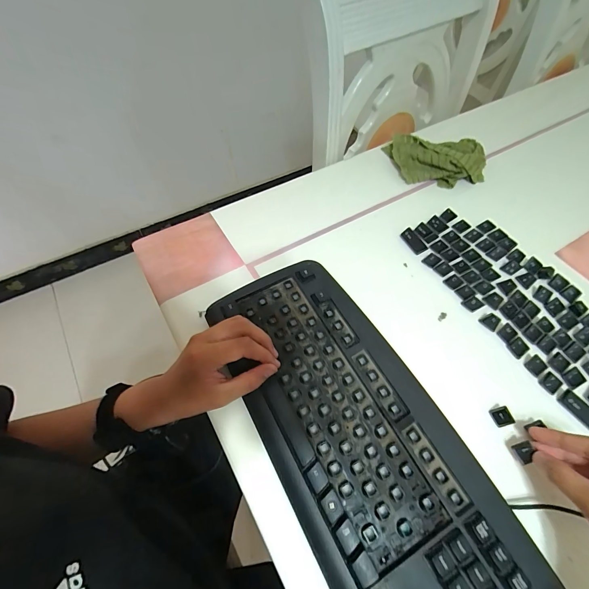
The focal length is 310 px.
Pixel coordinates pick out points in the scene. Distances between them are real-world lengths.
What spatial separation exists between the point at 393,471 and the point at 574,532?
165 mm

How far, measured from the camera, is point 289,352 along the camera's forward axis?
338mm

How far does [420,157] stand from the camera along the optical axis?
49.2cm

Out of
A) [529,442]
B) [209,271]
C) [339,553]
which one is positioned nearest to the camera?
[339,553]

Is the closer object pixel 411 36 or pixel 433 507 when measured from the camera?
pixel 433 507

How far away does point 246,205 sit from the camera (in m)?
0.48

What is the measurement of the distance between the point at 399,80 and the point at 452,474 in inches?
23.10

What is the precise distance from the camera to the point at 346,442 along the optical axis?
29.8 centimetres

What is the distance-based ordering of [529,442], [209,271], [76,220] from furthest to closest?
[76,220]
[209,271]
[529,442]

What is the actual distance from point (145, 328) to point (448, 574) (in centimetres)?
113.7

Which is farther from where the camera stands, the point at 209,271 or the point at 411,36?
the point at 411,36

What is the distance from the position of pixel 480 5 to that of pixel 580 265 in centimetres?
45.2

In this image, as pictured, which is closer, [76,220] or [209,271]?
[209,271]

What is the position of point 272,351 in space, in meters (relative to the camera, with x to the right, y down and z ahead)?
(-0.022, 0.056, 0.305)

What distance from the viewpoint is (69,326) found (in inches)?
43.60

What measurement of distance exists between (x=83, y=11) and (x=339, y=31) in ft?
1.15

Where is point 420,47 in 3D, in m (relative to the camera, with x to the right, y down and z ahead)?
(0.205, -0.402, 0.507)

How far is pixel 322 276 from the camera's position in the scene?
1.246 ft

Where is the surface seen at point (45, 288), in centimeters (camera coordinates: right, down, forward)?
(-93.1, -2.2, 116.6)

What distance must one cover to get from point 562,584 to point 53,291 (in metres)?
1.47

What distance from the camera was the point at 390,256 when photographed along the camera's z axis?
429mm

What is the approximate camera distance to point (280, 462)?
0.941 ft

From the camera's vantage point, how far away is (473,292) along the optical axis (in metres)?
0.39
